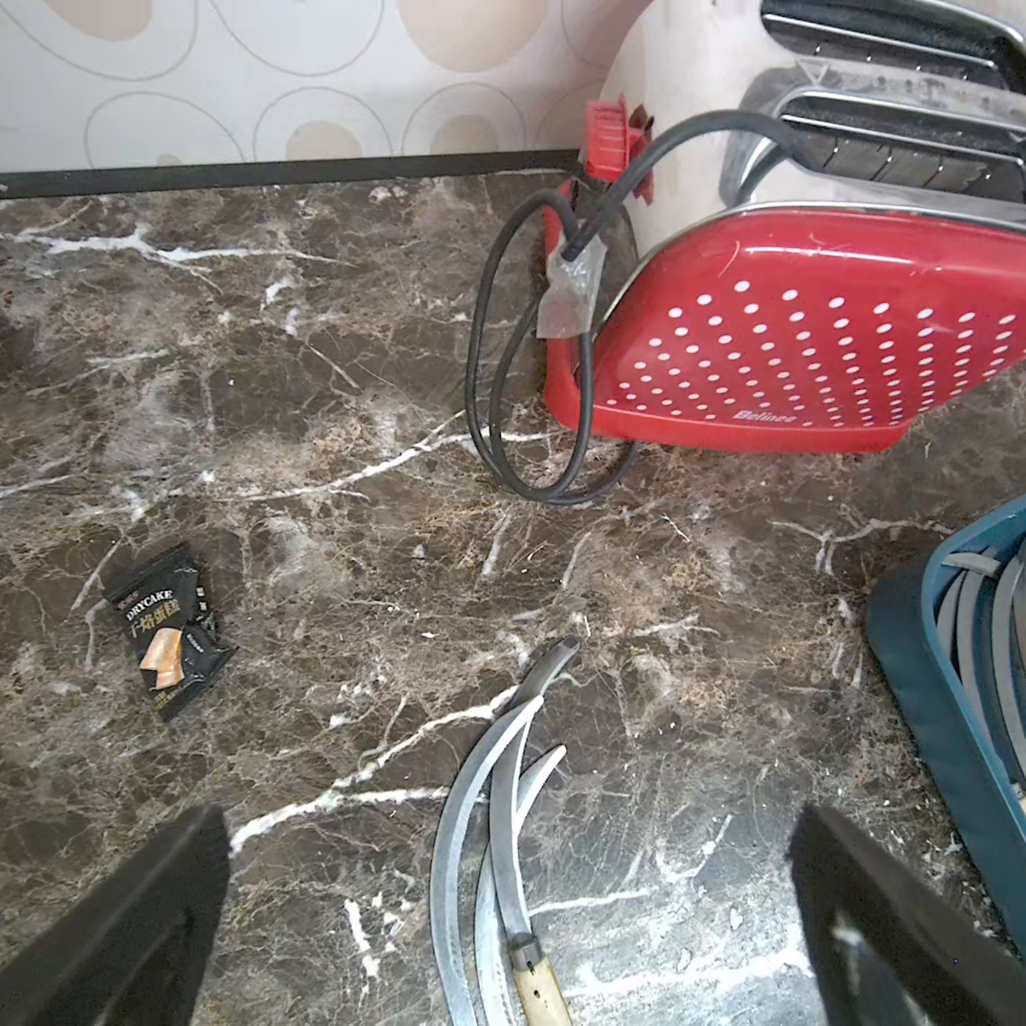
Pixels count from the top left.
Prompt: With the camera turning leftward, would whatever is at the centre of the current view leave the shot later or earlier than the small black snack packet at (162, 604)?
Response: Earlier

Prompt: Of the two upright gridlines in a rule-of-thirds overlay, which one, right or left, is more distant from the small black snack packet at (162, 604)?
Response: Right

